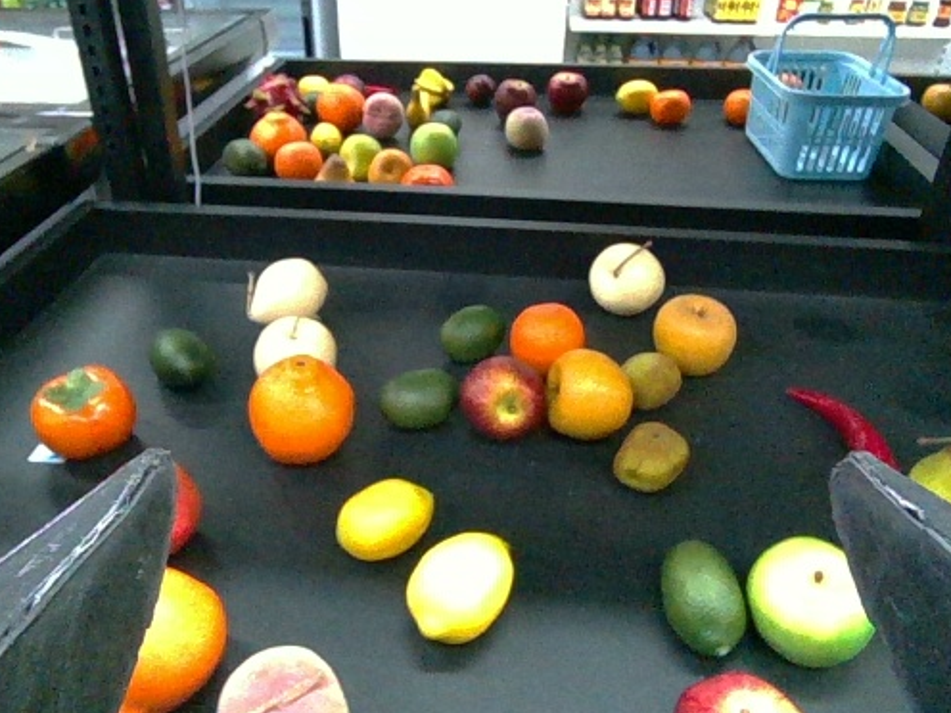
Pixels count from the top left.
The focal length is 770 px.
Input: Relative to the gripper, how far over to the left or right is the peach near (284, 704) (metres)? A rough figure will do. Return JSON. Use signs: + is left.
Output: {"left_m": 0.10}
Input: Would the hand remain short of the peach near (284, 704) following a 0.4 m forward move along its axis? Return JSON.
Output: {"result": false}
